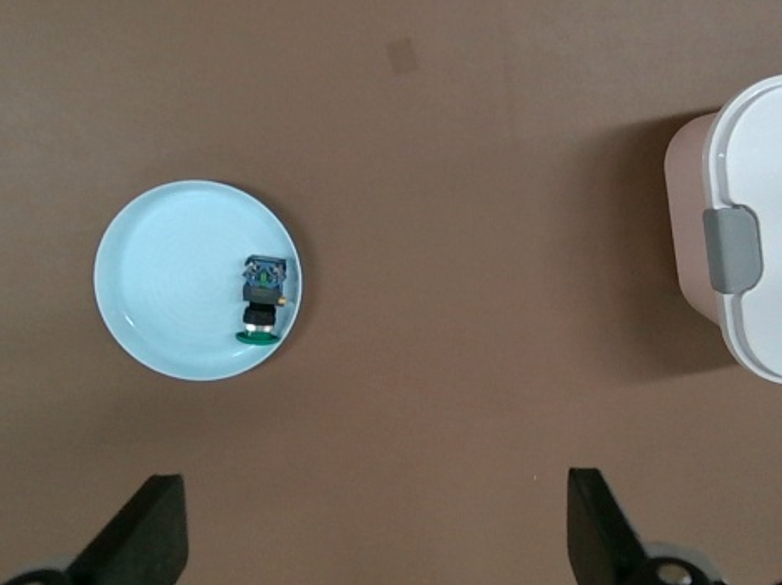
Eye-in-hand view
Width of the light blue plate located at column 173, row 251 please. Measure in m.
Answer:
0.183 m
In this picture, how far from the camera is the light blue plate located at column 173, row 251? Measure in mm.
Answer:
592 mm
